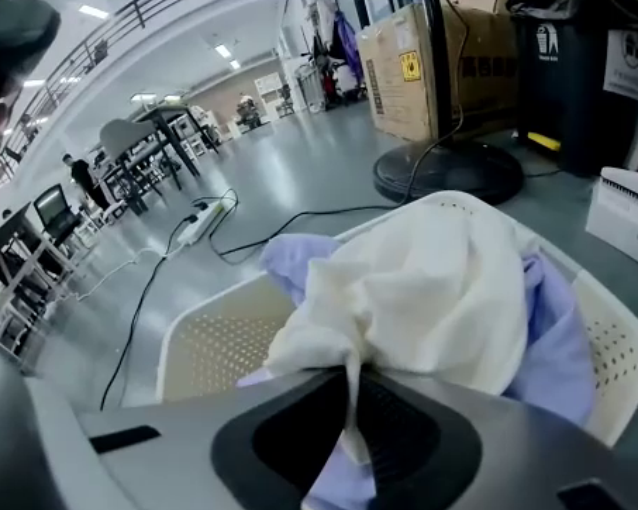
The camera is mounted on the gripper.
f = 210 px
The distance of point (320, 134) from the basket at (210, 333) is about 142 cm.
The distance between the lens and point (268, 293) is 22 cm.
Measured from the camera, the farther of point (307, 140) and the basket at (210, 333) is point (307, 140).
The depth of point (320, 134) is 132 cm.
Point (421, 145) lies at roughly 54 cm from the camera.
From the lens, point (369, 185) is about 58 cm away.
